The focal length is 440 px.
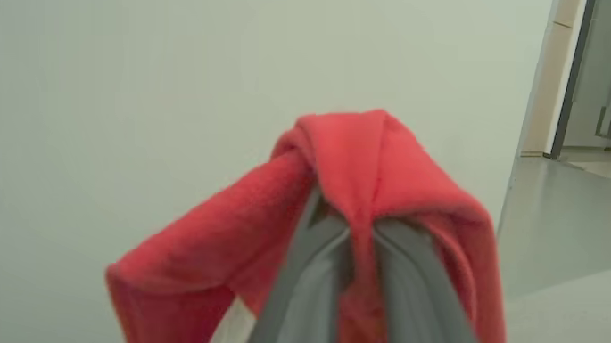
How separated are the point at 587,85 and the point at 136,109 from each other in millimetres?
4241

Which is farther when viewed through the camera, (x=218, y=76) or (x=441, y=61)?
(x=441, y=61)

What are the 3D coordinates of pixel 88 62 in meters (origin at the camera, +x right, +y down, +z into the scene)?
(-0.248, -0.125, 0.511)

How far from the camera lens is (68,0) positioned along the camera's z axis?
0.48m

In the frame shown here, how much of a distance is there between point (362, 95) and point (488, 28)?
1.067ft

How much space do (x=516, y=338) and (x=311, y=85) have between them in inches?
17.14

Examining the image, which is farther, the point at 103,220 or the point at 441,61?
the point at 441,61

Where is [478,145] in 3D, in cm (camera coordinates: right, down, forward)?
(36.5, -5.3, 89.9)

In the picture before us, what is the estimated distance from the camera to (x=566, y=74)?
11.714 feet

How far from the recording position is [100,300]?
1.987 feet

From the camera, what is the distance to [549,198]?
8.815ft

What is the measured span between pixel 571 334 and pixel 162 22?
646 mm

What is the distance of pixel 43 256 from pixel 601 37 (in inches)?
173.88

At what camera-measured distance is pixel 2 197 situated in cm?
51.5

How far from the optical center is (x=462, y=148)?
0.88 m

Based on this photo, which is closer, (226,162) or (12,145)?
(12,145)

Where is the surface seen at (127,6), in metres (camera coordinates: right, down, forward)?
(-0.209, -0.193, 0.510)

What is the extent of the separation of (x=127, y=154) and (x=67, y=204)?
0.287ft

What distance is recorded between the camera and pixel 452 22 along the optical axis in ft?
2.51

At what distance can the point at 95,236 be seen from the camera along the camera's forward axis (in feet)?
1.90

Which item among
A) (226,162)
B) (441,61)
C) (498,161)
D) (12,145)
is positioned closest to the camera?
(12,145)

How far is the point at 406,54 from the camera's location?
0.73m

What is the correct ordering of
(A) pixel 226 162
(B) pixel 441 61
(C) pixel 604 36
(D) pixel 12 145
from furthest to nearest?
(C) pixel 604 36 > (B) pixel 441 61 > (A) pixel 226 162 > (D) pixel 12 145
